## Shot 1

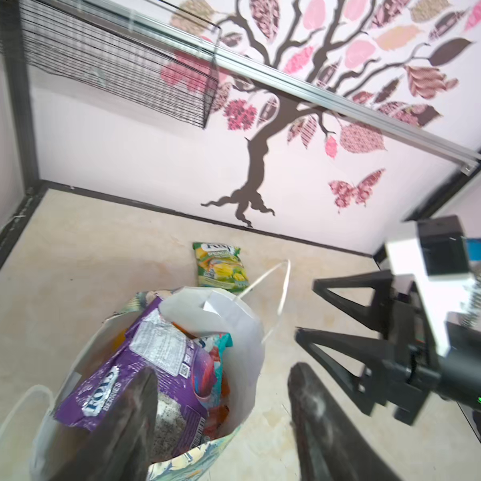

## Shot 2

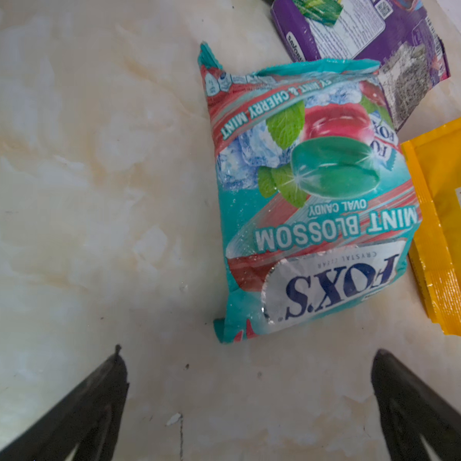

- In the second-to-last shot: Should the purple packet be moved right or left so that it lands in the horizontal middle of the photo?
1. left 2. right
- 2
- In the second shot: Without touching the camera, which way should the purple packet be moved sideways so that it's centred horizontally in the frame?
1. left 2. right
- 1
